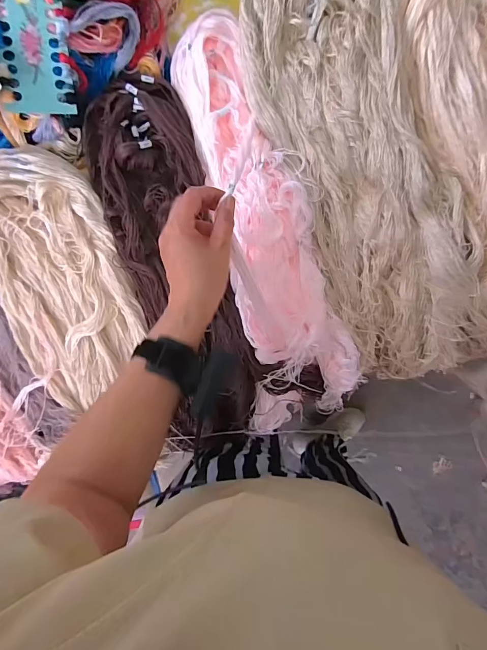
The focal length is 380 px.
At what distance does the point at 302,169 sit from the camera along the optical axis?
47.1cm

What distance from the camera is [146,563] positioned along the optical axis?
17.0 centimetres

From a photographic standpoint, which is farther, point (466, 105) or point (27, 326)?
point (27, 326)

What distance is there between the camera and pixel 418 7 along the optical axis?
41.8 centimetres

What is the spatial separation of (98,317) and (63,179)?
6.94 inches

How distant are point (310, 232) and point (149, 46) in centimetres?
30.3

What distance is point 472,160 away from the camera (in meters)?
0.447

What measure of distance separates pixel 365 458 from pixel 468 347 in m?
0.941

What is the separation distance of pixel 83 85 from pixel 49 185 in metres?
0.123

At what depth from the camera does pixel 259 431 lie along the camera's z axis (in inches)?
21.18

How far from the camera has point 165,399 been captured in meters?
0.348

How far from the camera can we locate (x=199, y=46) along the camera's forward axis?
0.453 meters

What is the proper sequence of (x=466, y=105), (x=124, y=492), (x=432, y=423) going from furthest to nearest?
(x=432, y=423), (x=466, y=105), (x=124, y=492)

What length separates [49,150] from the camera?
1.625 feet

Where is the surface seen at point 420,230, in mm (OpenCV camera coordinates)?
(208, -111, 447)

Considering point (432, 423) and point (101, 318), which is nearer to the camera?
point (101, 318)

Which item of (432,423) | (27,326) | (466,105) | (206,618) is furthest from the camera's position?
(432,423)

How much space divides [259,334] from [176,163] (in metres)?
0.234

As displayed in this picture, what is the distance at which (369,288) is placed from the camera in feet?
1.566

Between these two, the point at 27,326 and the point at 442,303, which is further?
the point at 27,326

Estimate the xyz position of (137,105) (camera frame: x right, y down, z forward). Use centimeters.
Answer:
(-12.9, -26.7, 46.5)

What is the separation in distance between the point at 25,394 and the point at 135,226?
28.1cm

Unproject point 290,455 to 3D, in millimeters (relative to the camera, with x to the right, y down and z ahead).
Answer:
(158, 438, 1286)
